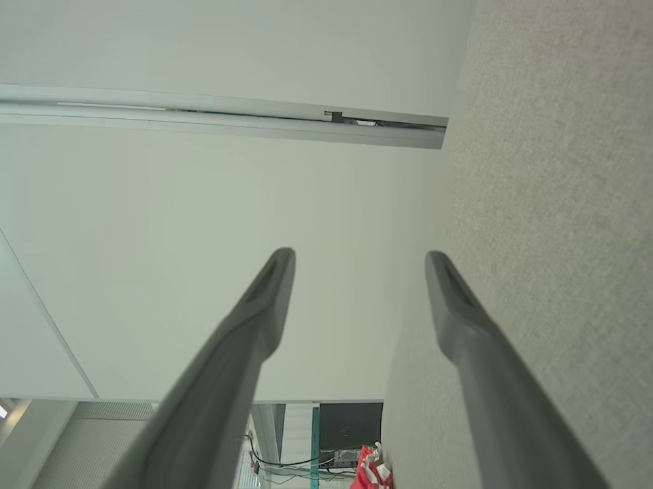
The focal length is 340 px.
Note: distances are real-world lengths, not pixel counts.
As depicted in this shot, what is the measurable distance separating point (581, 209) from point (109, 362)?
131.5 centimetres

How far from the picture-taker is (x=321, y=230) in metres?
0.799

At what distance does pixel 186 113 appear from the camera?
66.9 cm

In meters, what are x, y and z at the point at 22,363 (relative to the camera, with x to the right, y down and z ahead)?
(-0.960, 0.378, 1.117)

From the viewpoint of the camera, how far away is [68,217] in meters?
0.801

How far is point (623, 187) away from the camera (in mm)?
121

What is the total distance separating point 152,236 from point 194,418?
2.802ft

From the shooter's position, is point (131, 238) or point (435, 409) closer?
point (435, 409)

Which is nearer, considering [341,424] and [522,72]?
[522,72]

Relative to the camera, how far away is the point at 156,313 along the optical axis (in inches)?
38.59

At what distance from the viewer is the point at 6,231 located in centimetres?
82.8

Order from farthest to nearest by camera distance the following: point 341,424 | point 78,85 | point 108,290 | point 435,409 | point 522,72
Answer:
point 341,424 → point 108,290 → point 78,85 → point 435,409 → point 522,72

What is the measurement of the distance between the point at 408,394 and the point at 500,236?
12.04 inches

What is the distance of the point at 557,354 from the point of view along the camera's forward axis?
0.156 metres

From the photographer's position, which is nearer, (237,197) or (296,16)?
(296,16)

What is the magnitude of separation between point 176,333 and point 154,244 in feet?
1.069

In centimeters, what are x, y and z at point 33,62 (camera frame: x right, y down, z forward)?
(-52.2, -32.6, 61.9)

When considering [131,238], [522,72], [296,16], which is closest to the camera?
[522,72]

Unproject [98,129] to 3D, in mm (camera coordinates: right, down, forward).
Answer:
(-440, -224, 681)

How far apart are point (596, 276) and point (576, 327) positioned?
2.7cm

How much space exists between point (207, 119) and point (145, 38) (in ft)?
0.516

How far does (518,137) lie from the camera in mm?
197

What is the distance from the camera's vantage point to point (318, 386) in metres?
1.196
